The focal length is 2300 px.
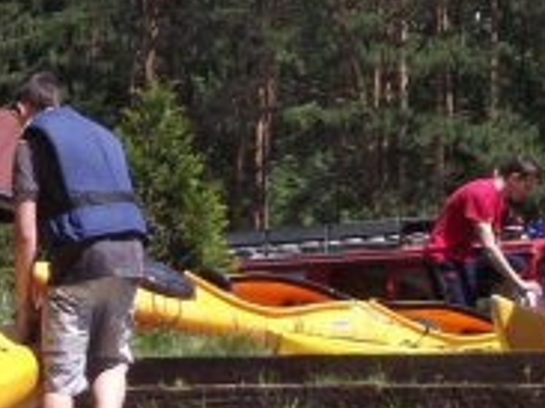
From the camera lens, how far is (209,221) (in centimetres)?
3857

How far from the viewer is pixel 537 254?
18.6 m

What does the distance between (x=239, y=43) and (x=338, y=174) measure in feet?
12.4

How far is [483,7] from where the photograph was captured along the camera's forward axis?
5267cm

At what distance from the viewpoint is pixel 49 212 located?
8777 mm

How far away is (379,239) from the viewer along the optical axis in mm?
22353

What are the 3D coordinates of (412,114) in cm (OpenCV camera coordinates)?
(302, -194, 5002)

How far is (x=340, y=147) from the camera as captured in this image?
51749 mm

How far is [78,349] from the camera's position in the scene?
864 cm

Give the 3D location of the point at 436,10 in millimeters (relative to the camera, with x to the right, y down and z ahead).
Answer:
(3703, -4390, 52381)

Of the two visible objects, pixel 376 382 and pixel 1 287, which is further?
pixel 1 287

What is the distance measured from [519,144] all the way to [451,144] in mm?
1444

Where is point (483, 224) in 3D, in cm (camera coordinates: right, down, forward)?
(141, 14, 1544)

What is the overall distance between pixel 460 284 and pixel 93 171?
8.42 m

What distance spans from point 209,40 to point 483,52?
6.05 meters

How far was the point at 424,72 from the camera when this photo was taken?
50322 millimetres

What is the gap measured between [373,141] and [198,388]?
40.1m

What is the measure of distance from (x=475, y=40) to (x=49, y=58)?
9.78 meters

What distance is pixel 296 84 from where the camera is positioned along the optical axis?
52.5 metres
